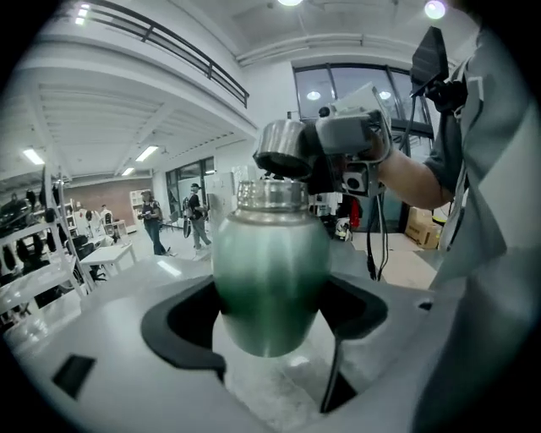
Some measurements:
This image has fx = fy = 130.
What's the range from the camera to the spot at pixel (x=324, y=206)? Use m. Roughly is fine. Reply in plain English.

Looking through the camera, the spot at pixel (x=324, y=206) is about 2.9 metres away.

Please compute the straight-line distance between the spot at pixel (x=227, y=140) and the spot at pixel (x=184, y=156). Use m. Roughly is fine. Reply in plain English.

The estimated distance from the spot at pixel (x=184, y=156) to the spot at pixel (x=227, y=140) is 2.1 metres.

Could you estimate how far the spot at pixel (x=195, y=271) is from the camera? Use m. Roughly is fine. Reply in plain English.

Judging by eye, the spot at pixel (x=195, y=271) is 0.6 metres from the camera.

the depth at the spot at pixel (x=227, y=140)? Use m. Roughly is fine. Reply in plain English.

In camera coordinates, the spot at pixel (x=227, y=140) has a depth of 3.1 metres.

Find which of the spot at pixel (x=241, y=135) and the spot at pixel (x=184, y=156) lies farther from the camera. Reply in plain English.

Seen from the camera, of the spot at pixel (x=241, y=135) and the spot at pixel (x=184, y=156) the further one is the spot at pixel (x=184, y=156).

